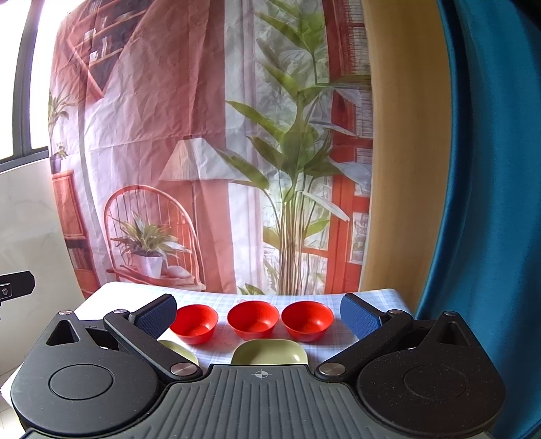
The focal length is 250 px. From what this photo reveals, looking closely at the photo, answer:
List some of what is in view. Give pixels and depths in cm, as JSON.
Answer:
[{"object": "checked bench", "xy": [378, 297], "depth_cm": 67.5}]

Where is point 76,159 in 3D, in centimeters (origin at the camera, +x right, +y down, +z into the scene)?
(-73.8, -31.1, 79.5)

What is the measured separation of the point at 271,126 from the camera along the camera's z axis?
25.03 inches

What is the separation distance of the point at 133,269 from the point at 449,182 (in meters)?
1.15

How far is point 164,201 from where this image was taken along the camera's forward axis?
77.9 cm

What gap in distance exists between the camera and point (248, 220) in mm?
752

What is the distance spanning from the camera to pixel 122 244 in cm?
88.9

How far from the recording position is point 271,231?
2.466 feet

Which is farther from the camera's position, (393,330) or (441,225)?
(441,225)

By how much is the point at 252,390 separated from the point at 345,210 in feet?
2.23

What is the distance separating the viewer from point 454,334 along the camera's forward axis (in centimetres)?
6.7

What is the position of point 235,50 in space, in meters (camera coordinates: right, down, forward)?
(-0.066, -0.522, 0.569)

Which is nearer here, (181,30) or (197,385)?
(197,385)

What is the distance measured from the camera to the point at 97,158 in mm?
775

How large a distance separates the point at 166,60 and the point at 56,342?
2.704 feet

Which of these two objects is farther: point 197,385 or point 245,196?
point 245,196

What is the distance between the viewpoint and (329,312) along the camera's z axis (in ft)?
1.84

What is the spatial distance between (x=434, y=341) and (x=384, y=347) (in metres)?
0.02
